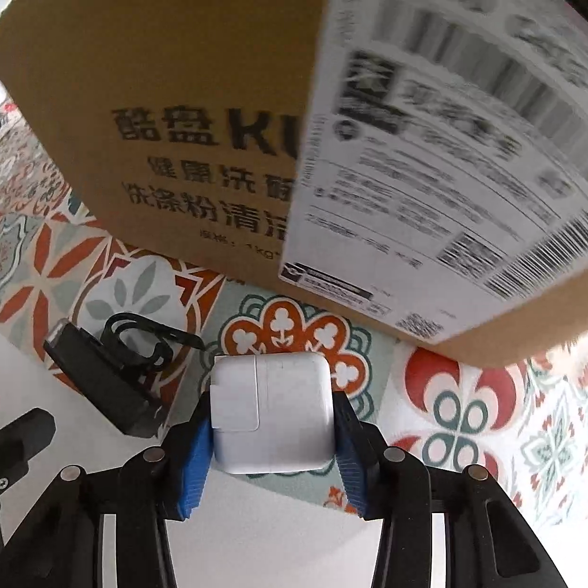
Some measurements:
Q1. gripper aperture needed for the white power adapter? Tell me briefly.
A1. 4.2 cm wide.

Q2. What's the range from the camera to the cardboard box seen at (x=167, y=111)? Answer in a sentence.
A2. The depth is 5.5 cm.

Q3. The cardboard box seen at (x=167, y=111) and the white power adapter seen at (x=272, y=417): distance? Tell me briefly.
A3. Roughly 9.8 cm in a straight line.

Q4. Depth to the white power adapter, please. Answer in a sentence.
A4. That's 9.7 cm.

